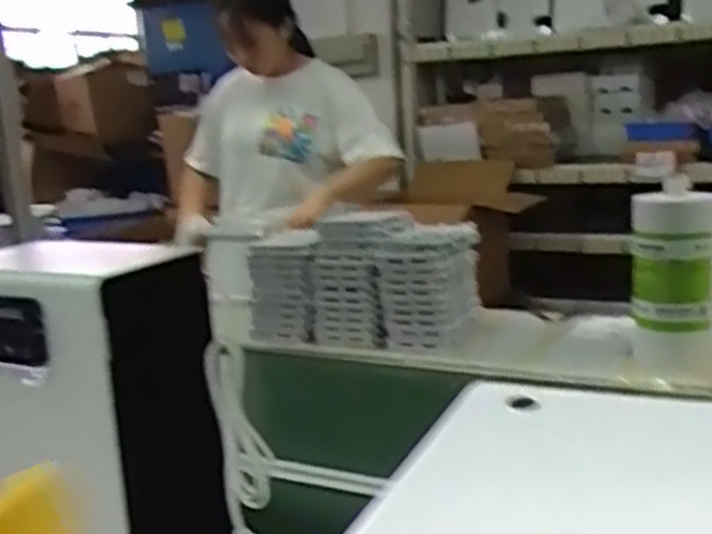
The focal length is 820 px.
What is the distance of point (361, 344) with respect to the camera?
1.53 meters

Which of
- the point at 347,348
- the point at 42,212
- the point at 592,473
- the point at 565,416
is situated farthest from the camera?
the point at 42,212

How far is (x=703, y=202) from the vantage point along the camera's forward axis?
127.8 centimetres

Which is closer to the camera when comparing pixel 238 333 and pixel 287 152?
pixel 238 333

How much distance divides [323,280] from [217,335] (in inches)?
31.04

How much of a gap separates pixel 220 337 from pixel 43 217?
151.7 centimetres

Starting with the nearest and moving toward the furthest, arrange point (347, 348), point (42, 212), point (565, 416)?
point (565, 416)
point (347, 348)
point (42, 212)

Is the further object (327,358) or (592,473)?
(327,358)

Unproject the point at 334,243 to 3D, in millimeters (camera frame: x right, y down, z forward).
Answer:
(-41, -44, 1558)

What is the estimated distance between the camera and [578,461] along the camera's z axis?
261mm

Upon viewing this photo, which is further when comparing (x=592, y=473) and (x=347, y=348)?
(x=347, y=348)

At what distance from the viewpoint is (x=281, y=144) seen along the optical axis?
2077mm

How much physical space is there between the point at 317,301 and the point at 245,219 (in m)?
0.53

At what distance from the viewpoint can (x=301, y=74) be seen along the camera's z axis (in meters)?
2.06

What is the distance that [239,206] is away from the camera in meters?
2.14

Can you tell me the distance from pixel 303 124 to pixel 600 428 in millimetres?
1835

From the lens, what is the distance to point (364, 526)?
0.739ft

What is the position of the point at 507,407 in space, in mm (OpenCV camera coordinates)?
(54, 50, 288)

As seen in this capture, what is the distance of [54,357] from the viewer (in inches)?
26.12

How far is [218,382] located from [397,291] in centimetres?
77.6

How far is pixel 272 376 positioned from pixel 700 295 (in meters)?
0.77

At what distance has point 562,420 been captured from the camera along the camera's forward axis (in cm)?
28.0

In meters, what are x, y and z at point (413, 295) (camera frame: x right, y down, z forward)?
(0.103, 0.051, 1.455)
